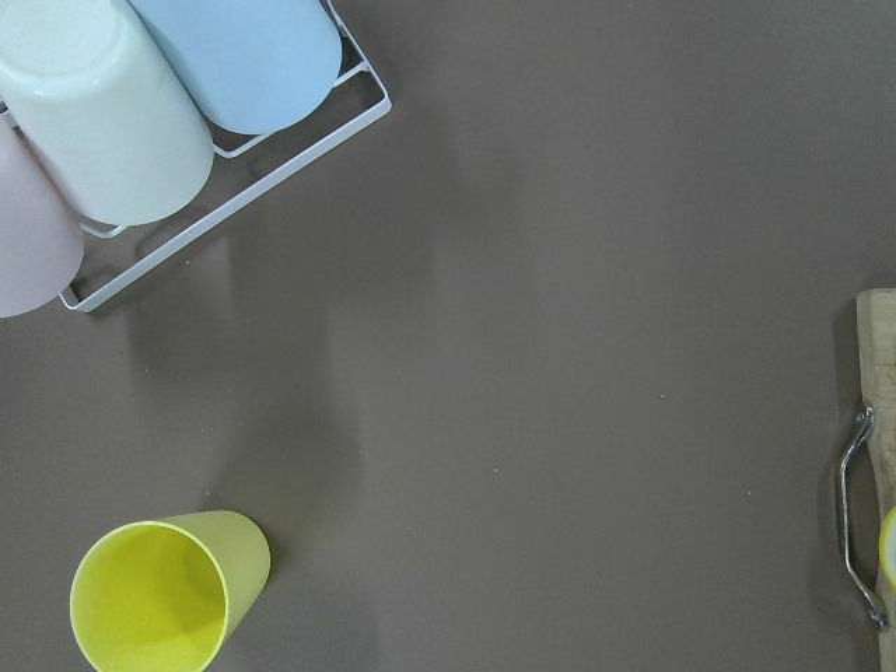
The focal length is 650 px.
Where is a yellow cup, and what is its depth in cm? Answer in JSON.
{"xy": [163, 588], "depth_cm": 34.9}
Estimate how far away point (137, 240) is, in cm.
39.1
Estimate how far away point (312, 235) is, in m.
0.383
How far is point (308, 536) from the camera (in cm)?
36.9
